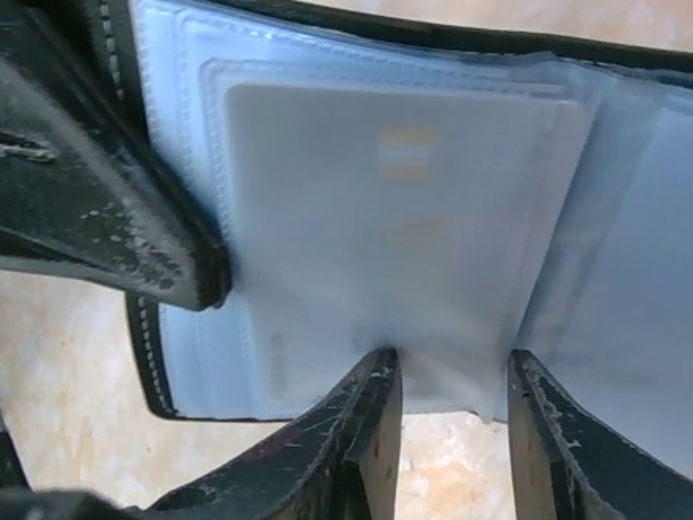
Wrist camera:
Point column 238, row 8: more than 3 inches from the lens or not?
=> yep
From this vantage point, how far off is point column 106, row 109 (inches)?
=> 5 inches
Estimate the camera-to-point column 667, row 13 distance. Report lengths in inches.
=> 9 inches
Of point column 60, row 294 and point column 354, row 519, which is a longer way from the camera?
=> point column 60, row 294
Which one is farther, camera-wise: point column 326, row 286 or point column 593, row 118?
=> point column 326, row 286
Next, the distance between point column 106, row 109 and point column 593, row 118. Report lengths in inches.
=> 3 inches
